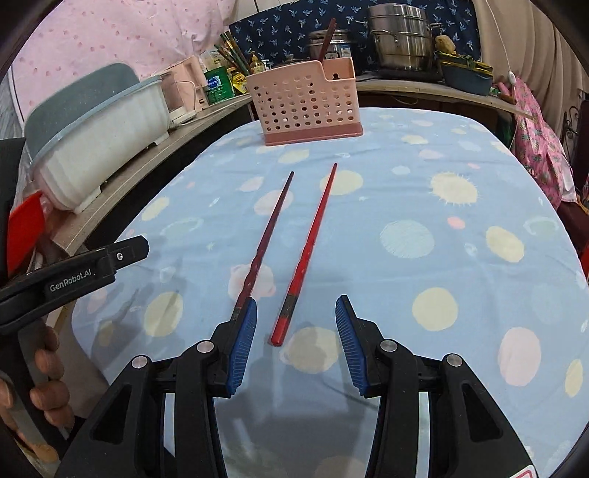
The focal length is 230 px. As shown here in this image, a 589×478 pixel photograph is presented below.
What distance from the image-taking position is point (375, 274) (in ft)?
0.55

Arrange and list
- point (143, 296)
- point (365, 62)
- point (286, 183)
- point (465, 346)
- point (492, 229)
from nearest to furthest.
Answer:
point (465, 346)
point (492, 229)
point (143, 296)
point (286, 183)
point (365, 62)

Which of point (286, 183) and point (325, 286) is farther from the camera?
point (286, 183)

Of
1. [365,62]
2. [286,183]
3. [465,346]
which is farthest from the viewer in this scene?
[365,62]

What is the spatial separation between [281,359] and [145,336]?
139mm

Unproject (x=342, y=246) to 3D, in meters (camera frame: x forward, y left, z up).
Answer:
(0.195, -0.041, 0.001)

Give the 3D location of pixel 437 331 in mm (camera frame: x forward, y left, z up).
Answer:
(124, -95, -56)

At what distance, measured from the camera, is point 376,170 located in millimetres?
266

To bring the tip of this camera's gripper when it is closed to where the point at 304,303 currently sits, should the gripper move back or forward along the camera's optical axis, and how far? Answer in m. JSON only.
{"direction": "forward", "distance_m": 0.037}

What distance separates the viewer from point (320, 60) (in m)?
0.30

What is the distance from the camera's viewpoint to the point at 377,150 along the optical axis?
30.2 centimetres

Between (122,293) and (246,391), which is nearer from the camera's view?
(246,391)

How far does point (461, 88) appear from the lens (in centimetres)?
52.9

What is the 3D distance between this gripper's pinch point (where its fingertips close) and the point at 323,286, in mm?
48

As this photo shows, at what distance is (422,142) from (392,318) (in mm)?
304

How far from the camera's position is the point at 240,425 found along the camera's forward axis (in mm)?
110

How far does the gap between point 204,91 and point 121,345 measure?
975 mm

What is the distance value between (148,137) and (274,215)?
46.7cm

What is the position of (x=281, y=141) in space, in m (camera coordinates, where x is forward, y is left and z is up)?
(0.395, 0.028, 0.198)

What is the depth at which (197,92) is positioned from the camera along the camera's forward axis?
2.244 ft

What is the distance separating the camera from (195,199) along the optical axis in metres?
0.32

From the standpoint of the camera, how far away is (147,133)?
42.8cm

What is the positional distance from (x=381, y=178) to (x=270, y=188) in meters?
0.14

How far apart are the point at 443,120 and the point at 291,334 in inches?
20.67

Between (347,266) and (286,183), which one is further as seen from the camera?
(286,183)

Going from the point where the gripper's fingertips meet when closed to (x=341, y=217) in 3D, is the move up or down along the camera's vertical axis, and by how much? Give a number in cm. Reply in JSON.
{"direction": "up", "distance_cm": 6.6}

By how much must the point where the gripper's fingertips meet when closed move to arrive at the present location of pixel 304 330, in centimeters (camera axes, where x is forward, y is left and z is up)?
(2.2, -0.5, -2.1)
